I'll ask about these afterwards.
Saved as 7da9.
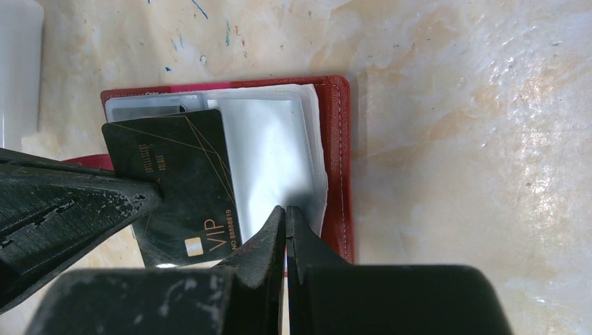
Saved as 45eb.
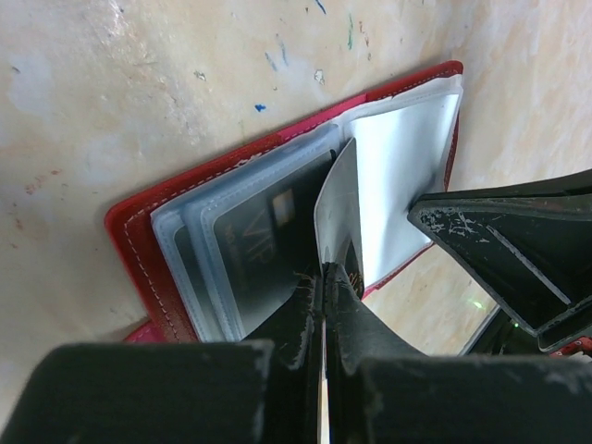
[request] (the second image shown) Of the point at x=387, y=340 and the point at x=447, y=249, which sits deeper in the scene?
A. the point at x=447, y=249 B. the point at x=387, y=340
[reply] A.
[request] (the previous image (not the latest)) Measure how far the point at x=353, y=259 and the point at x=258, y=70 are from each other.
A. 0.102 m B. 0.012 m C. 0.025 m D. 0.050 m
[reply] A.
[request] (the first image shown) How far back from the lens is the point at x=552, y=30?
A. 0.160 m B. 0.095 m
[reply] B.
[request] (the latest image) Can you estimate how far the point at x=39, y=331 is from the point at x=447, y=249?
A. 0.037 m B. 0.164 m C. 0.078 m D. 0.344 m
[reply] B.
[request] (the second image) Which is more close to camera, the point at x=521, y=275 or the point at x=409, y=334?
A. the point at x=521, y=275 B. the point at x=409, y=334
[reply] A.
